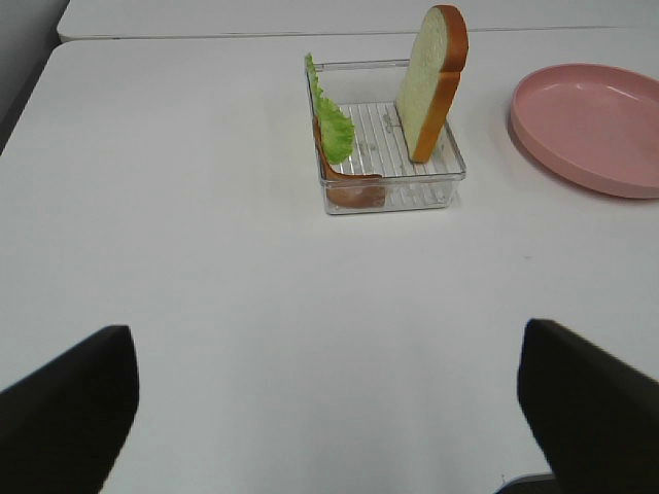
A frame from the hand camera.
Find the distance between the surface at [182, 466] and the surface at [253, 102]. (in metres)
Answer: 0.396
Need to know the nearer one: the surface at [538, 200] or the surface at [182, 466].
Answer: surface at [182, 466]
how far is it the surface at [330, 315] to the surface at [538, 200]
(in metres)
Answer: 0.240
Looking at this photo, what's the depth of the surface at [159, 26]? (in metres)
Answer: 0.699
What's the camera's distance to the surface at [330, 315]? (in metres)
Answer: 0.409
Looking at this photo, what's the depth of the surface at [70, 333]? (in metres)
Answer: 0.395
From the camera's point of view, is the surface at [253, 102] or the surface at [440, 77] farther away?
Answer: surface at [253, 102]
